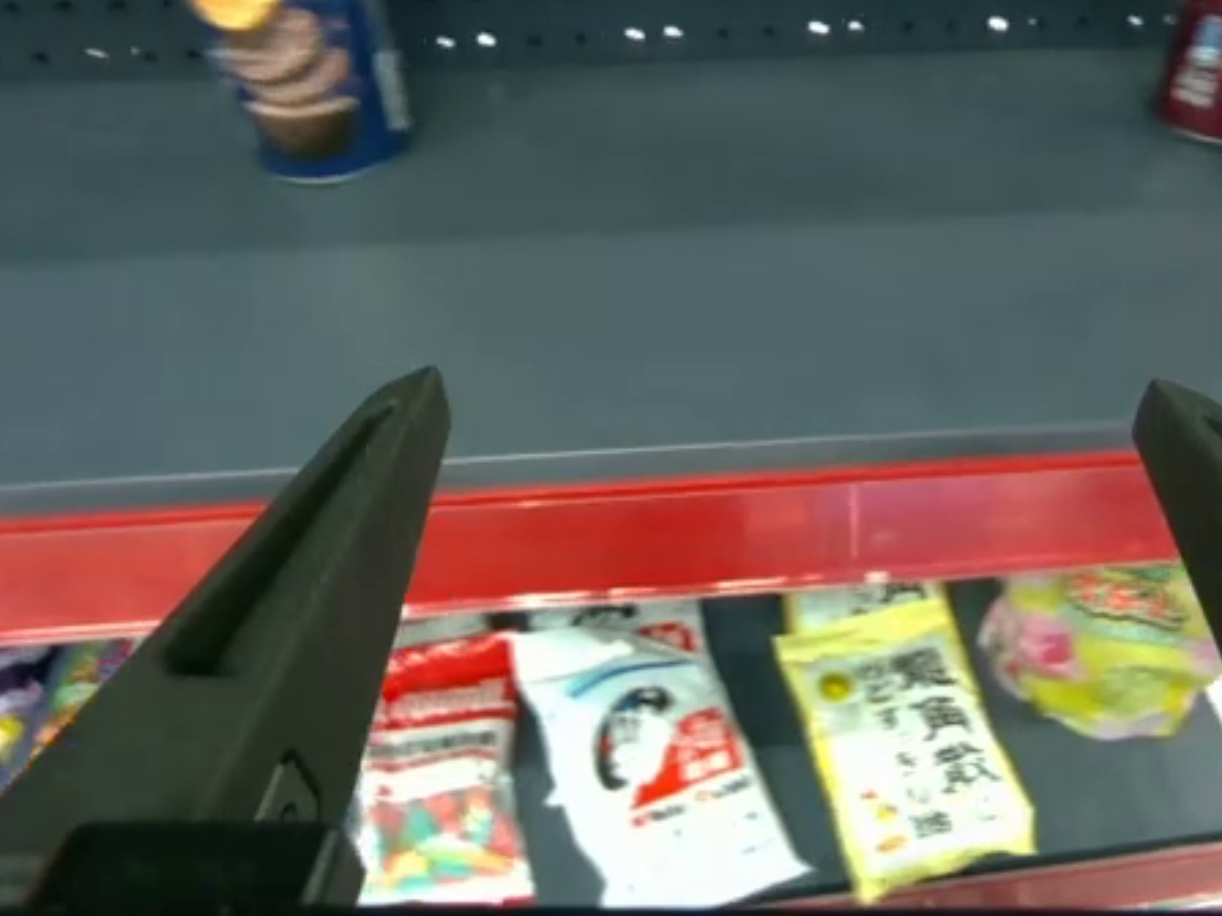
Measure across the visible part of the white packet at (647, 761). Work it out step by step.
Real size ≈ 12.4 cm
Opposite edges: (560, 803), (735, 719)
Size in pixels = √((735 − 560)² + (803 − 719)²) = 194 px
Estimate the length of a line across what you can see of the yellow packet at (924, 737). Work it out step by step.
Real size ≈ 12.0 cm
Opposite edges: (821, 772), (985, 718)
Size in pixels = √((985 − 821)² + (772 − 718)²) = 173 px
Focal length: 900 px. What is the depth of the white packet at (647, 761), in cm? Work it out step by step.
Distance = focal length × real size / size in pixels = 900 × 12.4 / 194 = 57.5 cm
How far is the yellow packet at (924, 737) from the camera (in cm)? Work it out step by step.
Distance = focal length × real size / size in pixels = 900 × 12.0 / 173 = 62.4 cm
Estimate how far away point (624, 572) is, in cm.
26.6
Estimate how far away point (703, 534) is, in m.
0.26
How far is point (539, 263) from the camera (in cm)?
34.1
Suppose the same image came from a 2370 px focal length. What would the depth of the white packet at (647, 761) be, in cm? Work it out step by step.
Distance = focal length × real size / size in pixels = 2370 × 12.4 / 194 = 151.5 cm
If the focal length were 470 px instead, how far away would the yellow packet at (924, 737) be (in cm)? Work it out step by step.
Distance = focal length × real size / size in pixels = 470 × 12.0 / 173 = 32.6 cm
